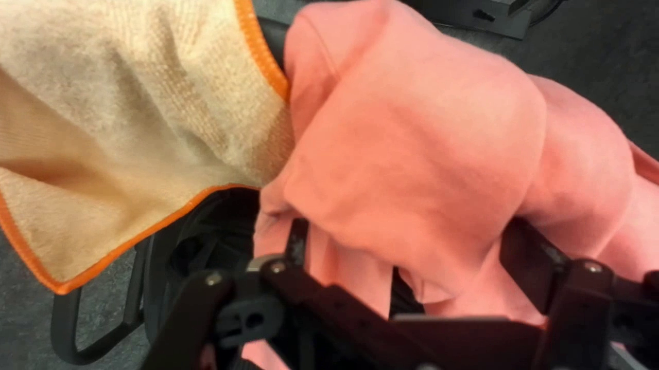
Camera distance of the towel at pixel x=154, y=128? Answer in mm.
172 millimeters
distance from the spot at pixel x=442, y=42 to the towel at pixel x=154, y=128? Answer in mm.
128 millimeters
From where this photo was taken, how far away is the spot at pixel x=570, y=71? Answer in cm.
97.9 centimeters
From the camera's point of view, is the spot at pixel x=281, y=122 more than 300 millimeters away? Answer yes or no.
no
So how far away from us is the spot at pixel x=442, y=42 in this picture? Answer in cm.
12.8 centimeters
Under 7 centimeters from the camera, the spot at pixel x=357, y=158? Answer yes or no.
no
